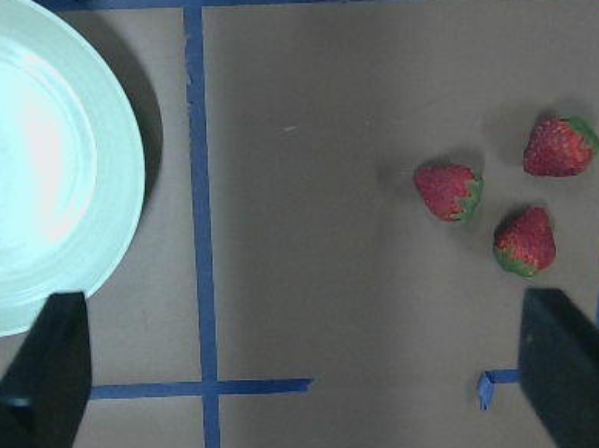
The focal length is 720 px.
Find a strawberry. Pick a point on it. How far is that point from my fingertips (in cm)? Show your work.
Where the fingertips would meet: at (302, 310), depth ~ 15.9 cm
Strawberry: at (562, 147), depth ~ 37.5 cm
Forward = object depth - fingertip depth = 37.5 - 15.9 = 21.6 cm
Right of the fingertips ~ 15.1 cm
Down from the fingertips ~ -3.3 cm
Straight-line distance = sqrt(forward**2 + right**2 + down**2) = sqrt(21.6**2 + 15.1**2 + (-3.3)**2) = 26.6 cm
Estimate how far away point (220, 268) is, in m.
0.421
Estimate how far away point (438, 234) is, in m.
0.418
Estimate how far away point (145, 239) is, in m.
0.415
